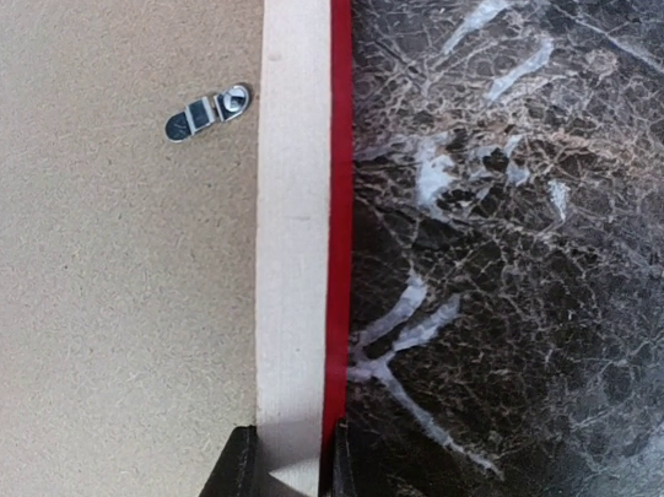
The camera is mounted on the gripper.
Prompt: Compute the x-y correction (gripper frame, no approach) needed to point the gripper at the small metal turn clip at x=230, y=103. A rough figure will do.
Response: left 1 inch / up 3 inches

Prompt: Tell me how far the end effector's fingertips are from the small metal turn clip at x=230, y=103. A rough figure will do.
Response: 3 inches

